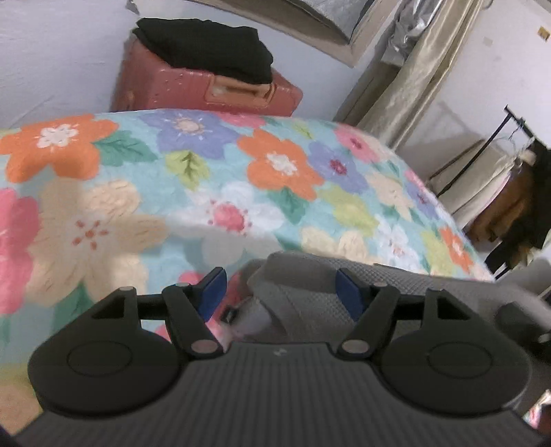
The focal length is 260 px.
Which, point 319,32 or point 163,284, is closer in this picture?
point 163,284

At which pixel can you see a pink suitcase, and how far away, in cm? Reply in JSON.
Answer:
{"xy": [172, 86], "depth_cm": 39.3}

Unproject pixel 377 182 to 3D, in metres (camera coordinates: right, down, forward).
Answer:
(0.243, -0.080, 0.602)

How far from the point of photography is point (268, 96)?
0.57 meters

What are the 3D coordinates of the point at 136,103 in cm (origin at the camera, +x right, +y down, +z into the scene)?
(-28.0, -21.8, 41.8)

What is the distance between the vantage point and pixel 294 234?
1.112ft

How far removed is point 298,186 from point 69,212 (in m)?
0.33

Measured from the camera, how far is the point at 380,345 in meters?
0.06

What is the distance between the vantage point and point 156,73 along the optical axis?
1.174ft

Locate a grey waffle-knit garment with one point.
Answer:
(310, 306)

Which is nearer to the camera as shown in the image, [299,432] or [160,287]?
[299,432]

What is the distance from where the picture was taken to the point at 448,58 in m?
0.90

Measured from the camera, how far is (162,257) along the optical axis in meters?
0.23

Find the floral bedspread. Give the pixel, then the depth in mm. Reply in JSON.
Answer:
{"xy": [145, 193], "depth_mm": 270}

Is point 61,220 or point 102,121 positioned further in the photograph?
point 102,121

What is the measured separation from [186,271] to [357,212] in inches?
12.85

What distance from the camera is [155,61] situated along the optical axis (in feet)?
1.20

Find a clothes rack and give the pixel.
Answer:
(510, 193)

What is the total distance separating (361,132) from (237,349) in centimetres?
85.7

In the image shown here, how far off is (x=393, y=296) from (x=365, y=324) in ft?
0.08

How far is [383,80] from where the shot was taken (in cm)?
112.3
